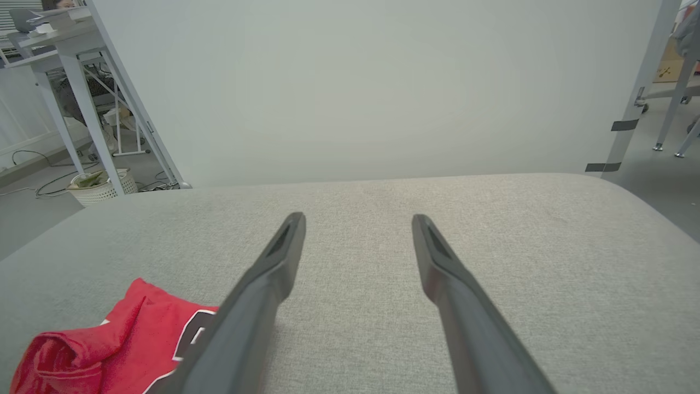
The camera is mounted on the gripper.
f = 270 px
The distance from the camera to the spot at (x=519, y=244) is 30.7 centimetres.
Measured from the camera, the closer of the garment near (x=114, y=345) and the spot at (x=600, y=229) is the garment near (x=114, y=345).
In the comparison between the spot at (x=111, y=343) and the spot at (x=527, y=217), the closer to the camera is the spot at (x=111, y=343).
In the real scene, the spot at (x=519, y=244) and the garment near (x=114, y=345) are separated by 41.7 centimetres, point to point.
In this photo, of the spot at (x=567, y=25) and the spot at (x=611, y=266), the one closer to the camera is the spot at (x=611, y=266).
